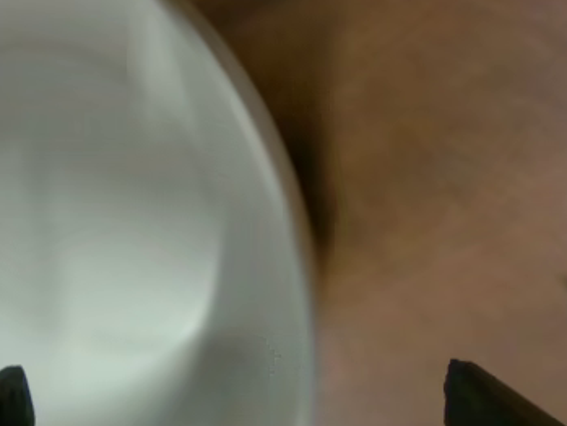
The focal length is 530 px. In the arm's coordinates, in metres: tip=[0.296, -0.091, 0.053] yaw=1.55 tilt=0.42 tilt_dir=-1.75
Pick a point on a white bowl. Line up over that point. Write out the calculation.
White bowl: at (12, 189)
Where the gripper would land: (314, 255)
Error right in the picture ≈ -0.106 m
Error up in the picture ≈ 0.005 m
Picture right, in the arm's axes = (cos(yaw), sin(yaw)) = (cos(1.55), sin(1.55)) = (0.021, 1.000)
Picture up, in the arm's axes = (-sin(yaw), cos(yaw)) = (-1.000, 0.021)
Move = error right × picture right + error up × picture up = -0.106 × (0.021, 1.000) + 0.005 × (-1.000, 0.021) = (-0.007, -0.106) m
New position = tip + move = (0.296, -0.091) + (-0.007, -0.106) = (0.289, -0.197) m
Length of the move = √((-0.007)² + (-0.106)²) = 0.106 m
Already lined up (within 0.02 m)? 0.106 ≥ 0.02, so no
